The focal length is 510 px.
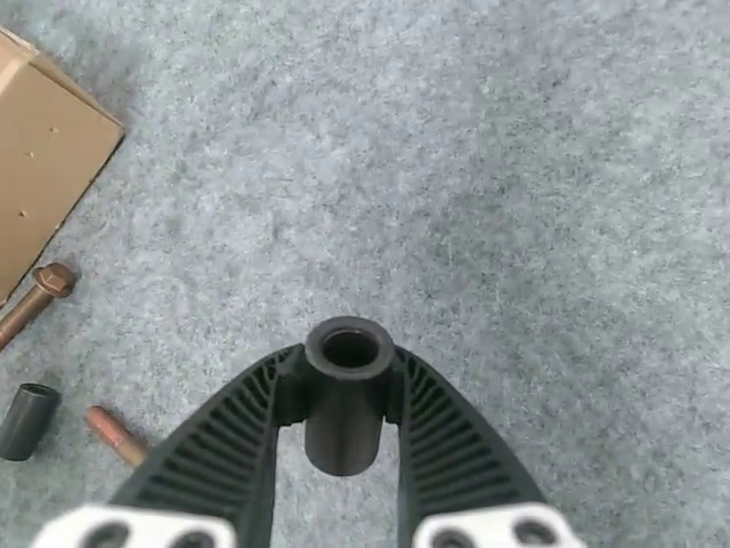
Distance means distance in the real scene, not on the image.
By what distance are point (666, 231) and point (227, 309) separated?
19.7 cm

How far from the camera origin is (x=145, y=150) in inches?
11.34

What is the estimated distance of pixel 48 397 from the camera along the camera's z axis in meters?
0.25

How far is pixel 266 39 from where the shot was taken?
284 millimetres

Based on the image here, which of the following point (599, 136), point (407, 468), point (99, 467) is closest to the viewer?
point (407, 468)

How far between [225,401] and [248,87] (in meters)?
0.22

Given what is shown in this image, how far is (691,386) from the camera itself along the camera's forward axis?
7.53 inches

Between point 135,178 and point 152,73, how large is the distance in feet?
0.22

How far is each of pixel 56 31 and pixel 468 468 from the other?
383 millimetres

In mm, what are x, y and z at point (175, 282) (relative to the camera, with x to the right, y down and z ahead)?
(-102, 4, 262)

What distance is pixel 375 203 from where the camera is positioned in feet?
0.80

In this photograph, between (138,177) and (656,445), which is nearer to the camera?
(656,445)

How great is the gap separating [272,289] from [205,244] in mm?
46

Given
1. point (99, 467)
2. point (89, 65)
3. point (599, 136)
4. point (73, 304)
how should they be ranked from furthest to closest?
point (89, 65) → point (73, 304) → point (99, 467) → point (599, 136)

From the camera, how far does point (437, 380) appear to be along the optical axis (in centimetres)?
11.3

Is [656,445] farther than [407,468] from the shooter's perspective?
Yes

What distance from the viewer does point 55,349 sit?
0.890 ft

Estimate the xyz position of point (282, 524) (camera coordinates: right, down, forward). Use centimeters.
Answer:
(-4.0, 10.6, 21.9)

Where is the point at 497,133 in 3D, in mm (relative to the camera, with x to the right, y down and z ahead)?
(56, -65, 235)

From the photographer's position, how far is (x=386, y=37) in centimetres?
26.4

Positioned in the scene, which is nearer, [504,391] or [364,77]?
[504,391]

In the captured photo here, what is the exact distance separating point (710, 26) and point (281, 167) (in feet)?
0.67

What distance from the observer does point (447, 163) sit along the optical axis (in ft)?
0.78
